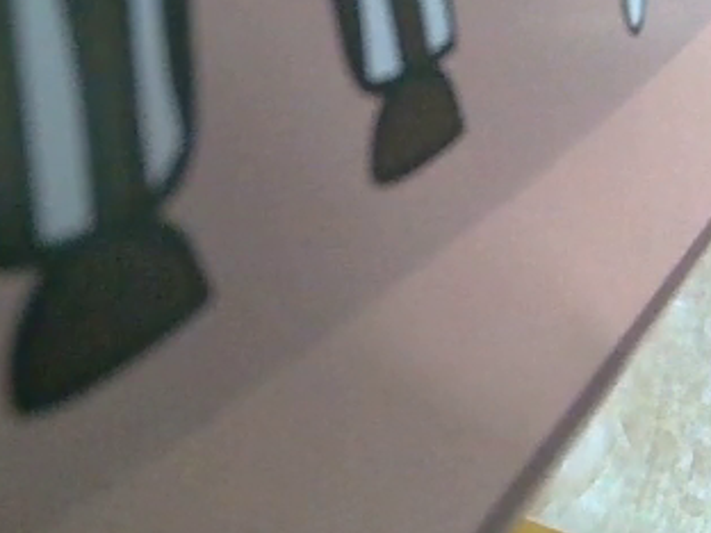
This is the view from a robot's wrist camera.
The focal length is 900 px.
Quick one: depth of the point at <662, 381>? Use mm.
363 mm
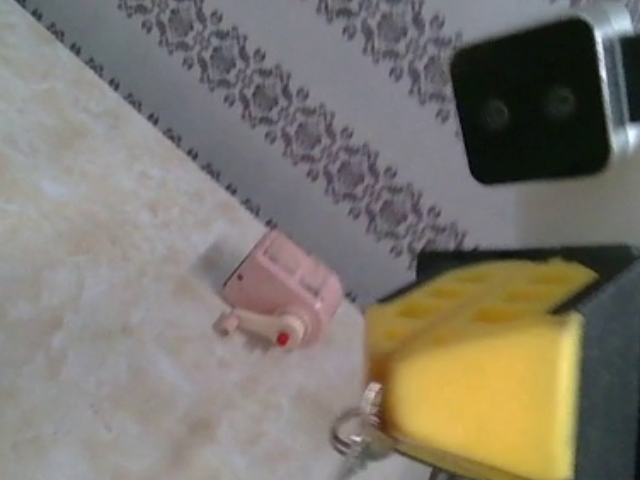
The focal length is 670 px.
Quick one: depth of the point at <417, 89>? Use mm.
661 mm
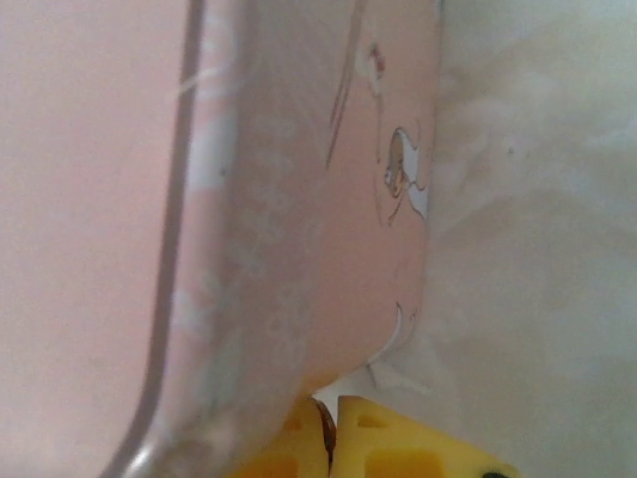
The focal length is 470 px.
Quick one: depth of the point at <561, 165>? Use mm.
101 mm
